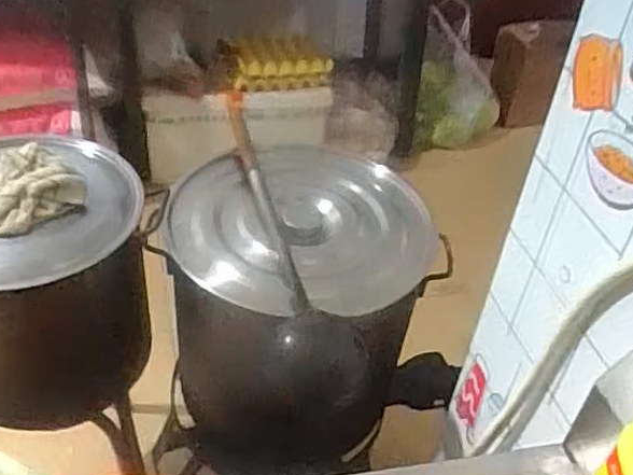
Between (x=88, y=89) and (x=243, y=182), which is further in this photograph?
(x=88, y=89)

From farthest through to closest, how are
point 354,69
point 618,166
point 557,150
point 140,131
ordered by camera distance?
point 354,69
point 140,131
point 557,150
point 618,166

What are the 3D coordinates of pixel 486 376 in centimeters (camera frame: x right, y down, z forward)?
(21.7, 17.8, 88.7)

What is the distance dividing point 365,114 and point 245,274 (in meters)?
1.455

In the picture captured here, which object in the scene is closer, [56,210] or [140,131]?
[56,210]

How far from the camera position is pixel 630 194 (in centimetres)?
57.9

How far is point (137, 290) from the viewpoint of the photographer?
2.810 feet

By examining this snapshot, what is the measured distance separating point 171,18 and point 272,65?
337 millimetres

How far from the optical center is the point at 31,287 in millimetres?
826

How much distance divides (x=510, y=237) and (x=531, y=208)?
2.40 inches

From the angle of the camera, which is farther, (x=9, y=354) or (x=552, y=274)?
(x=9, y=354)

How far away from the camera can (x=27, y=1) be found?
169.3 centimetres

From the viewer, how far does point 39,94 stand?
176.6cm

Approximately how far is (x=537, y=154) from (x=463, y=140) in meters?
1.743

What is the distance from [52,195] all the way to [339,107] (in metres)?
1.476

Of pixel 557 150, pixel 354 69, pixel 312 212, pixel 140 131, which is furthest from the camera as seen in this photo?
pixel 354 69

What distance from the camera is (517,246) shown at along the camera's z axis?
0.779 meters

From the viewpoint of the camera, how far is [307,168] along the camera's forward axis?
44.87 inches

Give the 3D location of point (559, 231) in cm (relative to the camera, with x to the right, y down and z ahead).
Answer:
(24.1, -0.6, 69.1)

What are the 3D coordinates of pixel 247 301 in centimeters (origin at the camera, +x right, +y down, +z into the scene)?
(-9.2, 8.4, 90.5)

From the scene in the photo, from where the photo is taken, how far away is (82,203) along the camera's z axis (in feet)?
2.995

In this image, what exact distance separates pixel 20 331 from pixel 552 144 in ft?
2.141

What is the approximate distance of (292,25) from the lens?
2.014 meters
